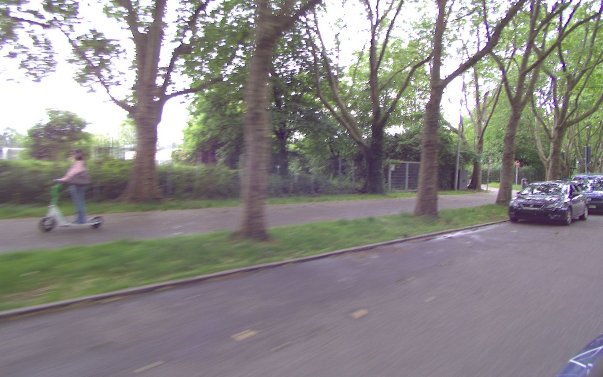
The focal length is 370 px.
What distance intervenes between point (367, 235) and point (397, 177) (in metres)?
22.6

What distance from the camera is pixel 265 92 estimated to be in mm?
7653

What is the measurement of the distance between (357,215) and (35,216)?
9771 millimetres

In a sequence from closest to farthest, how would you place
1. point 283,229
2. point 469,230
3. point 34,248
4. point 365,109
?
point 34,248
point 283,229
point 469,230
point 365,109

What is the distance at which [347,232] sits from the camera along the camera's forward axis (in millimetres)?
9505

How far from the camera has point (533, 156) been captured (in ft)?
163

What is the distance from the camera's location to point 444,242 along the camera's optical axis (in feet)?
29.7

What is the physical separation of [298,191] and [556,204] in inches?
444

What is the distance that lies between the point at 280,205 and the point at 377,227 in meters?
5.26

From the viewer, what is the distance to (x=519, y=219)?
1394 centimetres

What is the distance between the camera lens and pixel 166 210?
12.0 metres

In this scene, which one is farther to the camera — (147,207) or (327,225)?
(147,207)

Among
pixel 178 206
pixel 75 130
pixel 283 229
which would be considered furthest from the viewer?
pixel 75 130

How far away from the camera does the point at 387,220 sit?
11.7 metres

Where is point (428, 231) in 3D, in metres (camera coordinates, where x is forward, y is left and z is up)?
(10.32, -3.41, -1.11)

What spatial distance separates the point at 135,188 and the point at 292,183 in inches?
334

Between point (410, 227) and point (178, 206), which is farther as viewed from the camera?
point (178, 206)

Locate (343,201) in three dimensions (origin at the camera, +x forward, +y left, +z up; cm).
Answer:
(1726, -192, -59)

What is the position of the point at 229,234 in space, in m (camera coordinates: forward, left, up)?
(8.00, 1.54, -0.95)

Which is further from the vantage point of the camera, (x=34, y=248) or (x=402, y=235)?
(x=402, y=235)

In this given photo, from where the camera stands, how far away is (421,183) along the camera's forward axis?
13002 millimetres

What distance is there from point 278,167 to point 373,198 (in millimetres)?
6757

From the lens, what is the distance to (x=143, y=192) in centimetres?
1302
